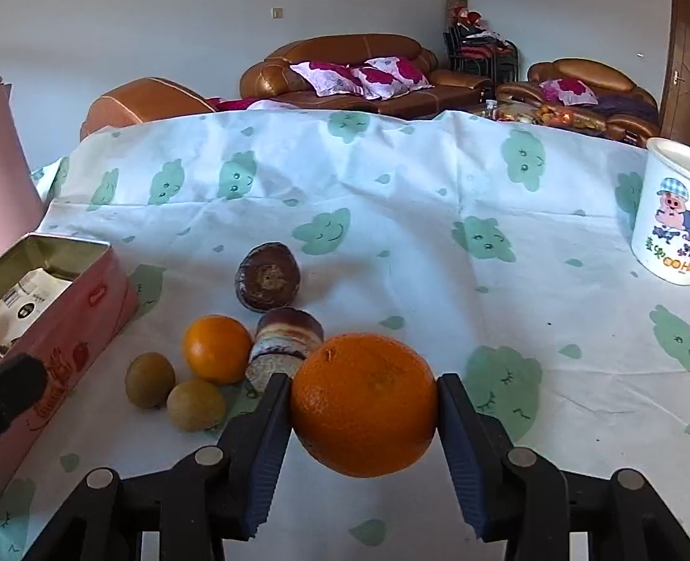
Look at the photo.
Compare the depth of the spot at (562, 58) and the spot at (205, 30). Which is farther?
The spot at (562, 58)
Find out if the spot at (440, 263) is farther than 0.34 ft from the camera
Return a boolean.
True
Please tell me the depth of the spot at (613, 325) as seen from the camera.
0.6 ft
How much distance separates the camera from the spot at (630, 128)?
7.4 ft
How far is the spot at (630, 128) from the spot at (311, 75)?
8.2 ft
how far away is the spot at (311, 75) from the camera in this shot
7.3 ft
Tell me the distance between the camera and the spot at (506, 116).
5.8 ft
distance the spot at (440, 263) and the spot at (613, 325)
0.4 ft
